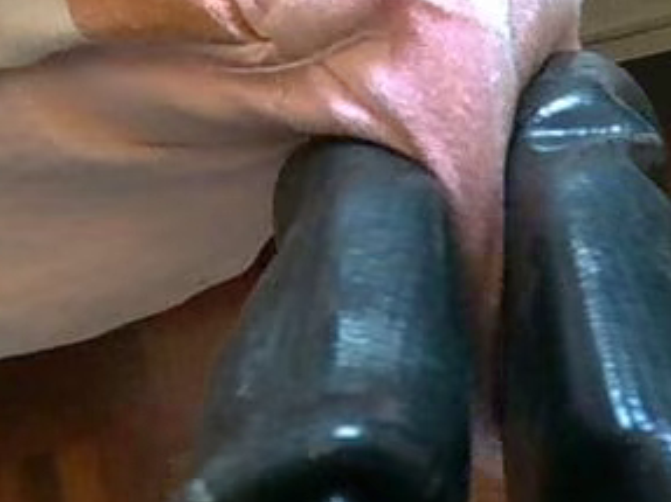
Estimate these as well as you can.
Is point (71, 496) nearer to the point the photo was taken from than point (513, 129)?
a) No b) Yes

a)

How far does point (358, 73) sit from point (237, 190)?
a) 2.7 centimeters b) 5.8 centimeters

a)

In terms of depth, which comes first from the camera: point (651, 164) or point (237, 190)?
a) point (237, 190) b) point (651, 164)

b)

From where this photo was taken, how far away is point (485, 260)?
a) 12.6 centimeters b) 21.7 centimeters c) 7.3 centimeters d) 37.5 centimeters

c)

